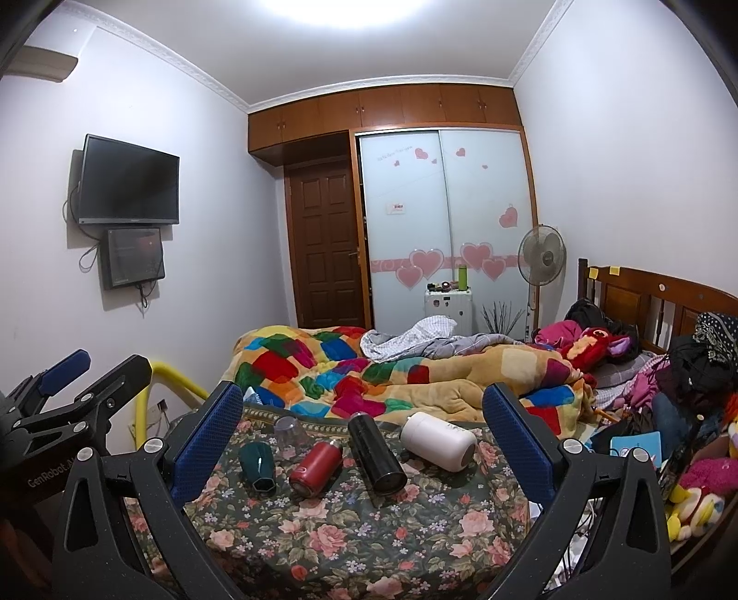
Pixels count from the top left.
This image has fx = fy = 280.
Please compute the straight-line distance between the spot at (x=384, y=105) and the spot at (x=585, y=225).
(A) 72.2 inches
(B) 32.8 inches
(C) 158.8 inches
(A) 72.2 inches
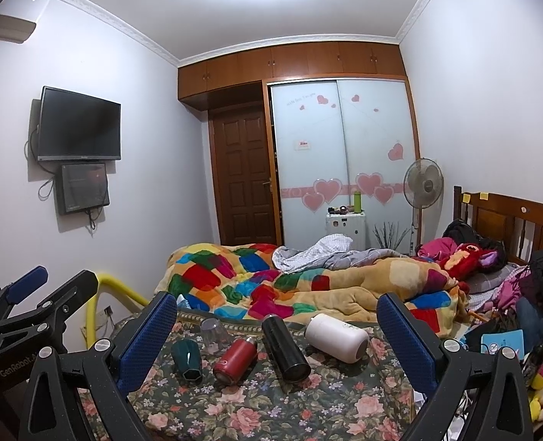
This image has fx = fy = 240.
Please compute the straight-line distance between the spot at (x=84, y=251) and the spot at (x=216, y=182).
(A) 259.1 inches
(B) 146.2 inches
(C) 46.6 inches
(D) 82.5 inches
(D) 82.5 inches
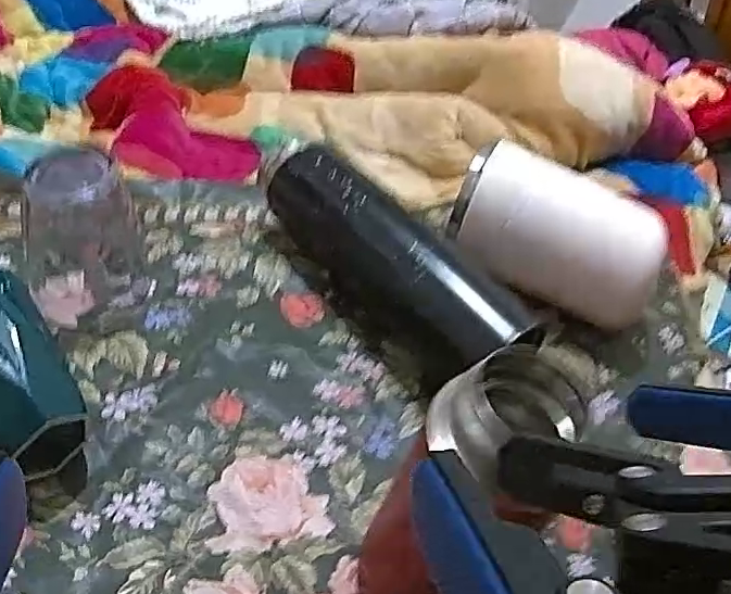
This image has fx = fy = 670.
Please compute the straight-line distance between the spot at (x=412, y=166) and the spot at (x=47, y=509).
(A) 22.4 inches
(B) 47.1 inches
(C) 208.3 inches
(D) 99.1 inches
(A) 22.4 inches
